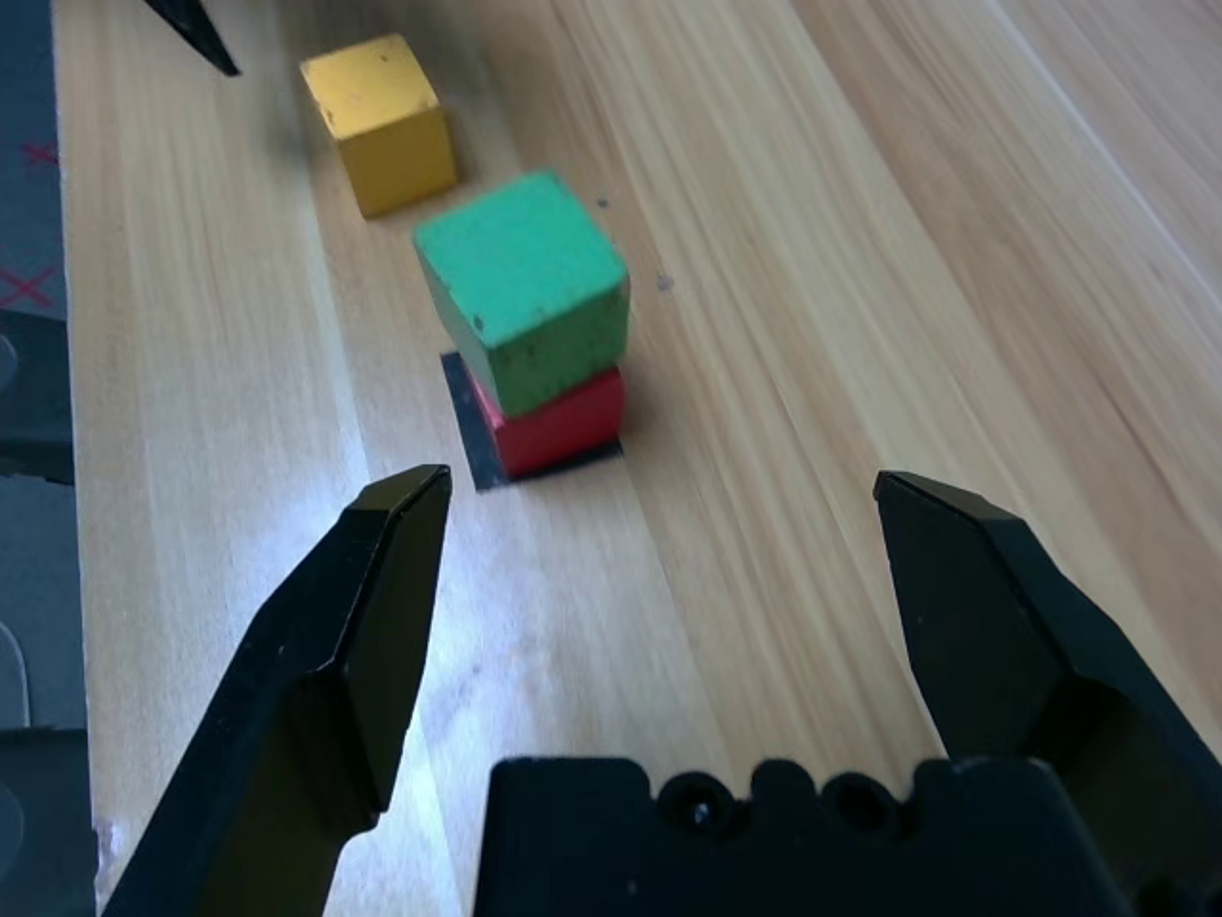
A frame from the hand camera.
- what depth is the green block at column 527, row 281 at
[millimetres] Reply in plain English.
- Looking through the camera, the green block at column 527, row 281 is about 178 millimetres away.
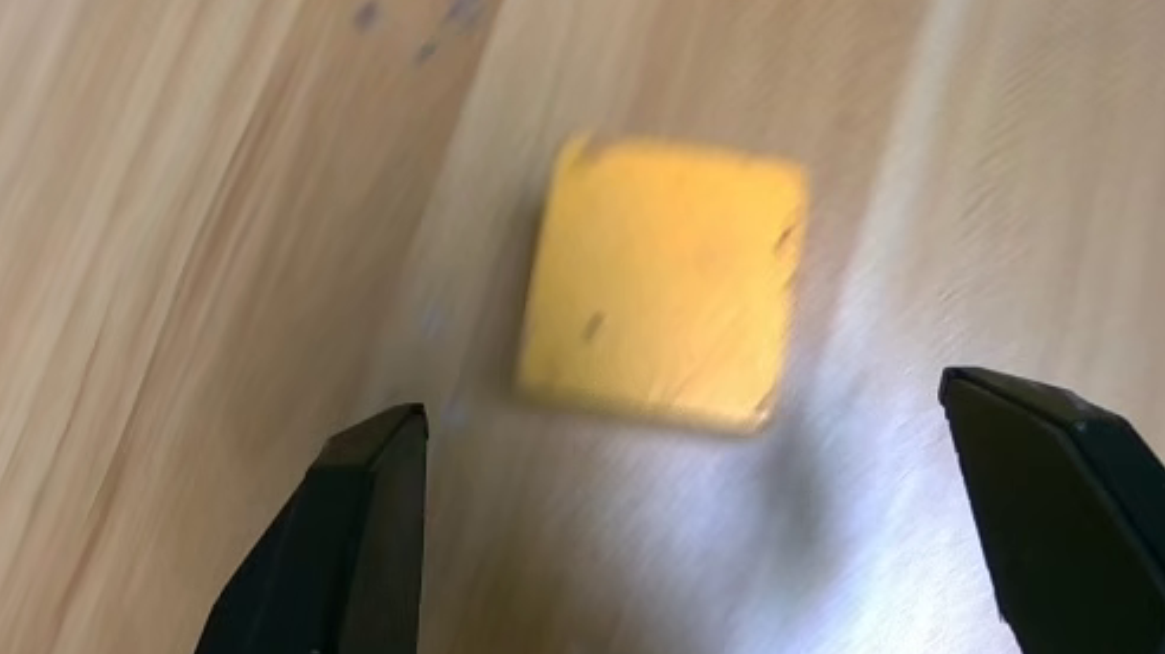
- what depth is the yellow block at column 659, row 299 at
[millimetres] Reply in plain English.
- Looking through the camera, the yellow block at column 659, row 299 is about 143 millimetres away.
